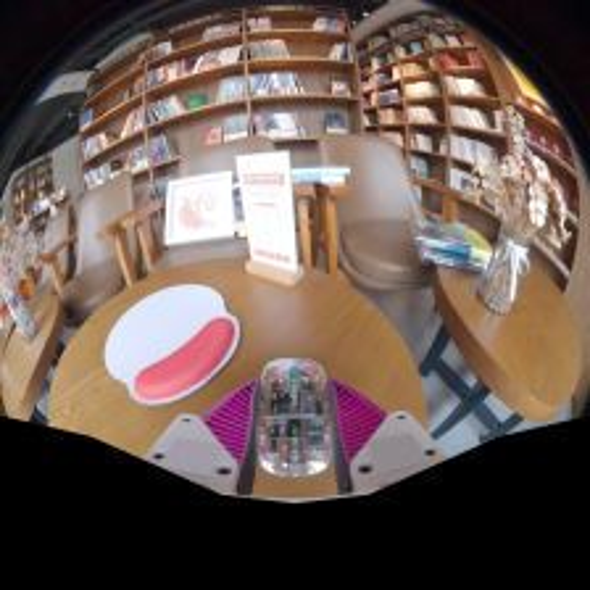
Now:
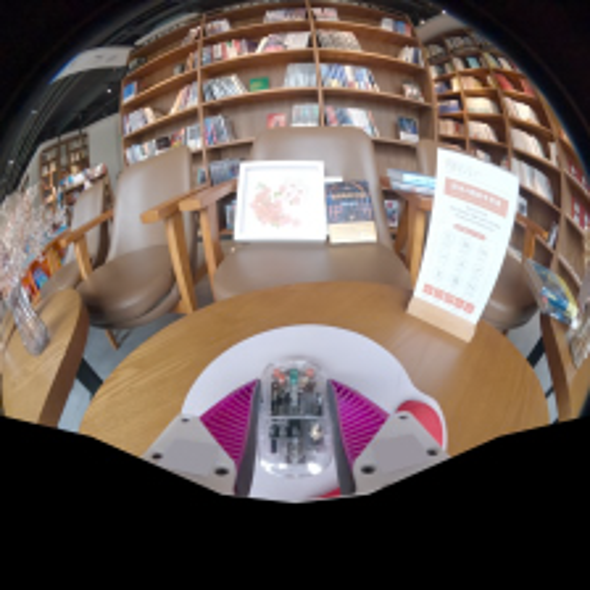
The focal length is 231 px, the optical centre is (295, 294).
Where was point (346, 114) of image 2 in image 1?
[272, 119]
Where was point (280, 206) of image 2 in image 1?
[199, 213]
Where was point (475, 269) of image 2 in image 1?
[277, 229]
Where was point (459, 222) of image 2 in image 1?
[258, 200]
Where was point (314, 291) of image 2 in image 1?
[193, 267]
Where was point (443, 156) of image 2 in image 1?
[240, 160]
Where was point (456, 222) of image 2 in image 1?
[256, 201]
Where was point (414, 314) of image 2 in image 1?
[251, 271]
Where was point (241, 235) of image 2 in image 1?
[170, 240]
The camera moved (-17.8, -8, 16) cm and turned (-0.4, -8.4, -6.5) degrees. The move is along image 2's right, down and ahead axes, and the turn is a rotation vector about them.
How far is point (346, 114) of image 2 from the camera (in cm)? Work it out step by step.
Match in image 1: (272, 119)
Lens distortion: too large to triangulate
Estimated depth ≈ 123.2 cm
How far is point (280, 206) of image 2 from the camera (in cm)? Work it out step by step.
Match in image 1: (199, 213)
Lens distortion: too large to triangulate
Estimated depth ≈ 73.8 cm
